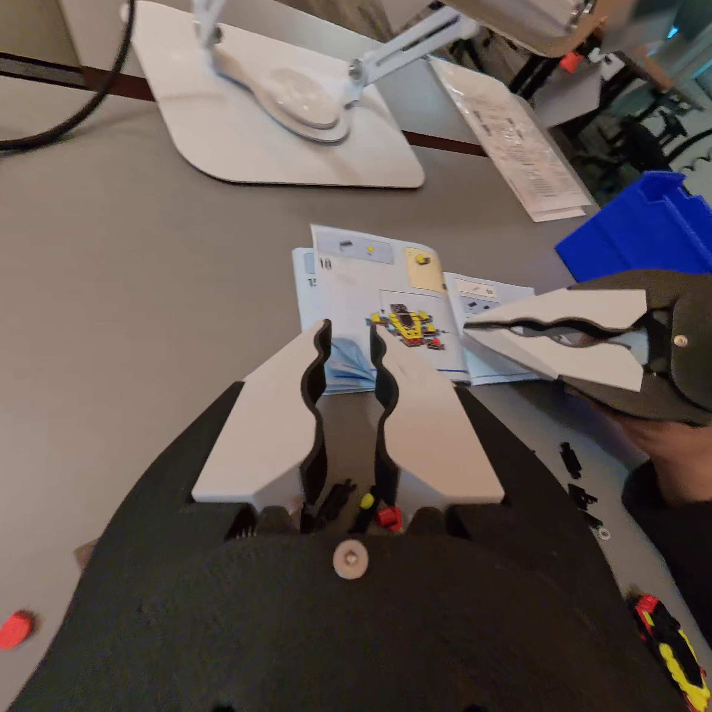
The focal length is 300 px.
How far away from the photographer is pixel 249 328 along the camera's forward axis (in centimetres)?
17.1

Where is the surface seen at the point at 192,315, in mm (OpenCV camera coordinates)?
(-87, -22, 160)

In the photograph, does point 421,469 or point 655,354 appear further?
point 655,354

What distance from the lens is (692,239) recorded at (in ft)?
0.930

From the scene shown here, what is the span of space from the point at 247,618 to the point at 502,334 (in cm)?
19.7

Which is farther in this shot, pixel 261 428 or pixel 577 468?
pixel 577 468

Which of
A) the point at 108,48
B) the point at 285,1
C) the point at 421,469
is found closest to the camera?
the point at 421,469

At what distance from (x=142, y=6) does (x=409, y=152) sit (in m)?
0.235

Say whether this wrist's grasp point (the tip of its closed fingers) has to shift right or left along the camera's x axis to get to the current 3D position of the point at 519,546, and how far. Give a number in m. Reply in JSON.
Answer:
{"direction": "right", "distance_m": 0.030}

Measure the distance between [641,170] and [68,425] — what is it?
394.8cm

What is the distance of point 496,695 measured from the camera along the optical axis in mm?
38

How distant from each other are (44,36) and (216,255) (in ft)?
0.553

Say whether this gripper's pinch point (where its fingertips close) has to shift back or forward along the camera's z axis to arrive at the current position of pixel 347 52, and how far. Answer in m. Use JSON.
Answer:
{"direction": "forward", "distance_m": 0.183}

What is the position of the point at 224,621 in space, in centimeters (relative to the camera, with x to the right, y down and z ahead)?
(-1.9, 3.9, 4.3)

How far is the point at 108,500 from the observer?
12.0 cm

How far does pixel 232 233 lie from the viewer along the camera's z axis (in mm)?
189

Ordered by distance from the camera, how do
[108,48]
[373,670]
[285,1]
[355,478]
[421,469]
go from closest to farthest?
[373,670] → [421,469] → [355,478] → [108,48] → [285,1]

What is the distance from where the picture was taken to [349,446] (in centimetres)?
17.2

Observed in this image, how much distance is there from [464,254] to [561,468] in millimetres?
207

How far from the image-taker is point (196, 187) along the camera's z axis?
189 mm

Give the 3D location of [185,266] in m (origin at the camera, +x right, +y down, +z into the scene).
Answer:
(-0.096, -0.050, 0.168)

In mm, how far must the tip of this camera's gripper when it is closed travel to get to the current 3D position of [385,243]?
126

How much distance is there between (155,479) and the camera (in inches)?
2.62

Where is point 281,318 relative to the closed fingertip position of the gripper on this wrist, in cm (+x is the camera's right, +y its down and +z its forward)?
(-4.6, -0.9, 3.0)

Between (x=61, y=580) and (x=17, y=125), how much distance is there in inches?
8.57

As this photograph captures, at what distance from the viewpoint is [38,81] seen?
0.564ft

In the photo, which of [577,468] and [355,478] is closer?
[355,478]
